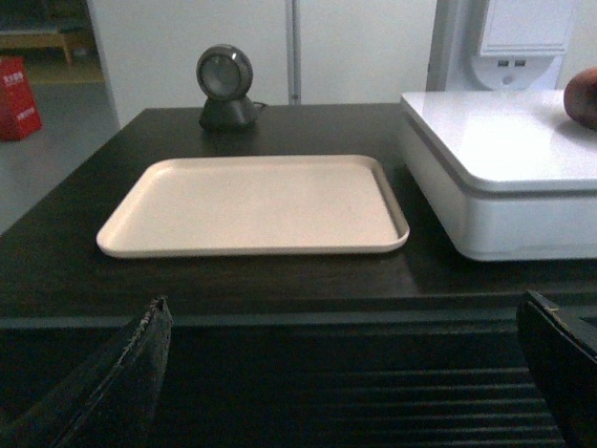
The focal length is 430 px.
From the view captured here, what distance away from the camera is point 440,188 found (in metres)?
0.399

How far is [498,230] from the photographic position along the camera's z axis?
13.24 inches

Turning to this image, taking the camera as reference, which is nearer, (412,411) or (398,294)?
(398,294)

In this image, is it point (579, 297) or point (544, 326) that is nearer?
point (544, 326)

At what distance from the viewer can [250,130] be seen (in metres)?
0.717

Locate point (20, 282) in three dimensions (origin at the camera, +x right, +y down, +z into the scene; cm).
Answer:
(-24.6, 5.2, 37.5)

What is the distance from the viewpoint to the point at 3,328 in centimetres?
36.7

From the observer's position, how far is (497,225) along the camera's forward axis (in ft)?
1.098

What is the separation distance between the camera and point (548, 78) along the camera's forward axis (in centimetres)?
62.6

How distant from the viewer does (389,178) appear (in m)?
0.530

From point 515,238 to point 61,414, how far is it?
34.7 centimetres

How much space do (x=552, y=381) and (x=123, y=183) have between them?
1.811 feet

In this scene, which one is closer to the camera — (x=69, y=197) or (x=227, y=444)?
(x=227, y=444)

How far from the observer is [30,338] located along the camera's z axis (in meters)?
0.370

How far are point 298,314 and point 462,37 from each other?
0.479 m

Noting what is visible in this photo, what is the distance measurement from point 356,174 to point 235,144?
22.0cm

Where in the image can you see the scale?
(514, 163)

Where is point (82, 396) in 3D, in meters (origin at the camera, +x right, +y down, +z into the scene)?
(-0.036, 0.029, 0.070)
